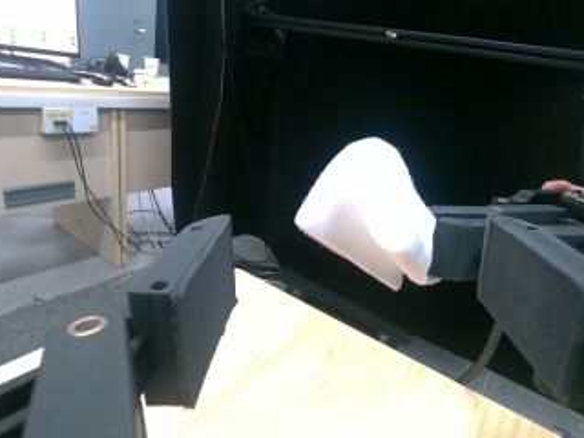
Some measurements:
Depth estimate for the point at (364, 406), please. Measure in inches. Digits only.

17.2

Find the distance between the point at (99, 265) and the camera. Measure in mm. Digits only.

1659

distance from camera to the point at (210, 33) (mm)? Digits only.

1283

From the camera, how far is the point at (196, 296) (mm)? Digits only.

78

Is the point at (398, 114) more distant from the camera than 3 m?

no

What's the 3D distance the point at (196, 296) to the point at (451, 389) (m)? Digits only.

0.491

